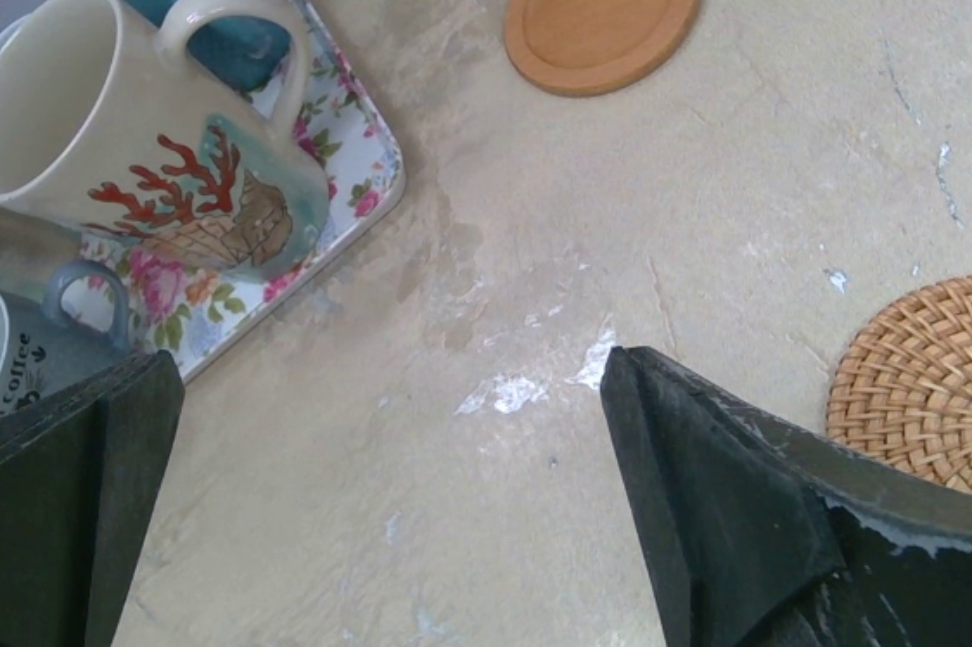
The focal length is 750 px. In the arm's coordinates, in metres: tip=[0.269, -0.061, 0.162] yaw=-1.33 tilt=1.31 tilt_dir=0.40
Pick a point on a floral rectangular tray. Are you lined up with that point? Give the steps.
Floral rectangular tray: pixel (372, 154)
Spot straight below the gripper: (620, 462)
Error right in the image ≈ -0.108 m
Error up in the image ≈ 0.154 m
Image right, in the arm's axes = (cos(yaw), sin(yaw)) = (cos(-1.33), sin(-1.33)) = (0.238, -0.971)
Image up, in the arm's axes = (-sin(yaw), cos(yaw)) = (0.971, 0.238)
Move = error right · image right + error up · image up = -0.108 · (0.238, -0.971) + 0.154 · (0.971, 0.238) = (0.124, 0.142) m
Goal = tip + move = (0.269, -0.061) + (0.124, 0.142) = (0.393, 0.081) m
Length of the move = √(0.124² + 0.142²) = 0.189 m
Lined up (within 0.02 m)? 0.189 ≥ 0.02, so no
